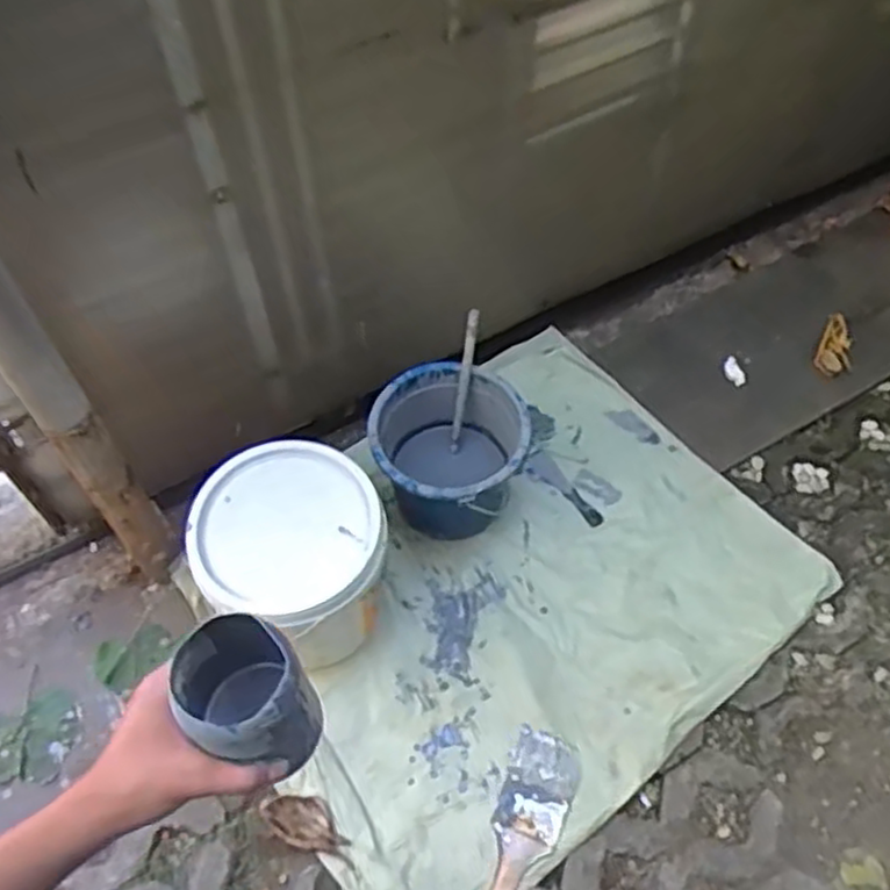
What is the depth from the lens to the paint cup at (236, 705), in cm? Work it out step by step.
Edge pixels: (246, 614), (246, 763)
Physical size across the view ≈ 9.6 cm
Size in the image = 763 − 614 = 149 px
Focal length ≈ 830 px
Distance = focal length × physical size ÷ size in the image = 830 × 9.6 ÷ 149 = 53.5 cm
